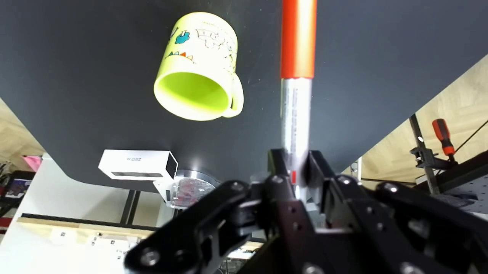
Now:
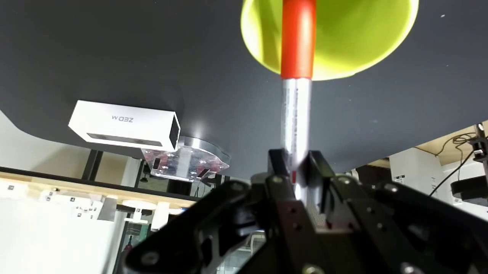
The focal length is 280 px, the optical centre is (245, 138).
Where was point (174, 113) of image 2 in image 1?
[169, 152]
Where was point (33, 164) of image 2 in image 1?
[82, 214]
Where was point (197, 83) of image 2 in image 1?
[177, 128]
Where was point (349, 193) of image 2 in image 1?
on the gripper
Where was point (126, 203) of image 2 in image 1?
hidden
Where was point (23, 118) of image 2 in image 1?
[70, 167]
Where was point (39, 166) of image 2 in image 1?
[87, 215]
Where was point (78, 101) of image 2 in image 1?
[105, 150]
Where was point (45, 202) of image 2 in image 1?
[91, 247]
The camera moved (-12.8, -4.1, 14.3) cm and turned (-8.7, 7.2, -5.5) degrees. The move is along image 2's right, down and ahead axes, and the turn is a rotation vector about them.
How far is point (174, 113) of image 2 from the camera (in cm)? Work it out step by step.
Same point in image 1: (169, 152)
Lens distortion: small
Corrected for the turn = (169, 152) rotated by (8.7, -7.2, 5.5) degrees = (130, 100)
Parallax in x = 130 - 174 = -44 px
Pixels from centre = 130 - 245 = -115 px
Depth = (focal length × move right - pixels from centre × move ahead) / parallax = (280 × (-12.8) - (-115) × 14.3) / (-44) = (-3584 - (-1644.5)) / (-44) = -1939.5 / (-44) = 44.1 cm
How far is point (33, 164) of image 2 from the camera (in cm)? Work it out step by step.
Same point in image 1: (82, 214)
Lens distortion: small
Corrected for the turn = (82, 214) rotated by (8.7, -7.2, 5.5) degrees = (31, 156)
Parallax in y = 156 - 164 = -8 px, too small to triangulate
Depth ≈ 175.5 cm
